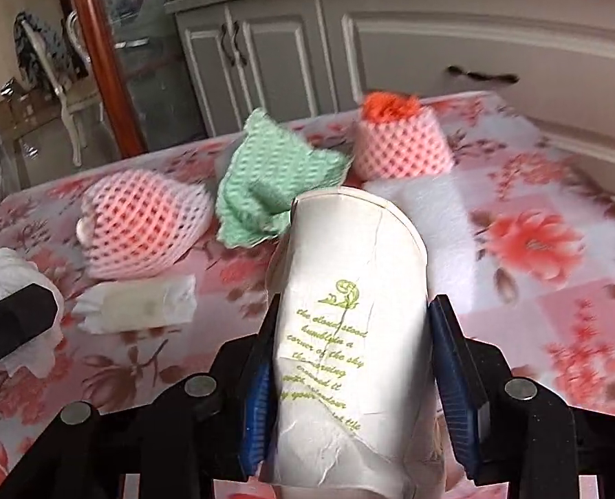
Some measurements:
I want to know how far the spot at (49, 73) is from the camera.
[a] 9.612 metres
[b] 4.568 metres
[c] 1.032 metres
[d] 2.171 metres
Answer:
[d]
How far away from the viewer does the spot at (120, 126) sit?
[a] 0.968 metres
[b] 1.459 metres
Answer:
[b]
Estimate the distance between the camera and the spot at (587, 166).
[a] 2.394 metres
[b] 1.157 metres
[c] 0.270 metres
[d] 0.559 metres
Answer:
[d]
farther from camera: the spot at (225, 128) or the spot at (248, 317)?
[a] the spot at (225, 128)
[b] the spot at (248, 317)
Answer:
[a]
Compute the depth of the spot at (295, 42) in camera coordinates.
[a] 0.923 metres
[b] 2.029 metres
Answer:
[a]
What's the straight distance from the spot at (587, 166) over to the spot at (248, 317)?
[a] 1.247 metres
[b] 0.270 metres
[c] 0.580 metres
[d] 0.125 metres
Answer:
[c]
